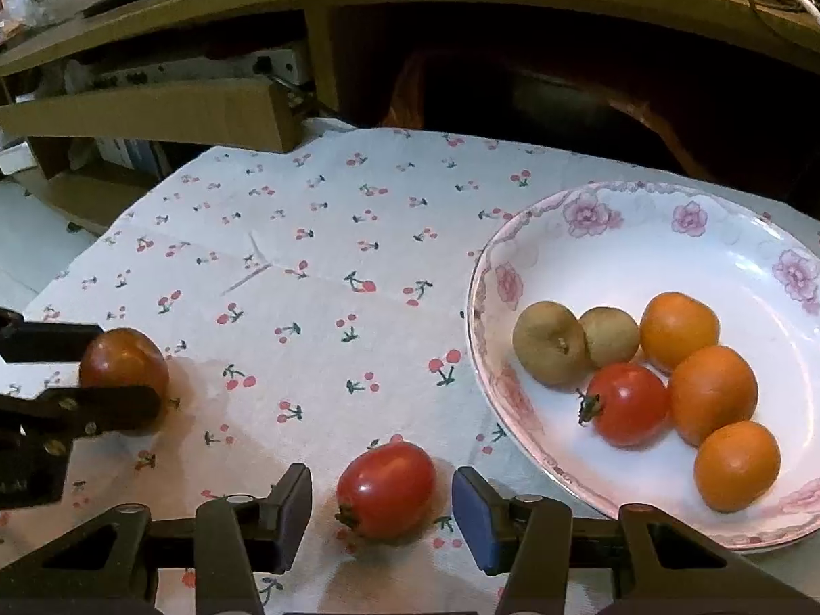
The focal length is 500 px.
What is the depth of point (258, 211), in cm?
26.1
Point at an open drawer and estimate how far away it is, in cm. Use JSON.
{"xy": [142, 113], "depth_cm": 35.0}
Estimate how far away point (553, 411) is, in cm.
15.0
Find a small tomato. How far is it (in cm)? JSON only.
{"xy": [626, 402], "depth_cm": 13.2}
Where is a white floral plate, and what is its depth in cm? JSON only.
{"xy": [636, 230], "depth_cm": 19.1}
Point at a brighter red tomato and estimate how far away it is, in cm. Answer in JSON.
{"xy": [386, 490], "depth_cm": 12.8}
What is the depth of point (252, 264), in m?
0.232
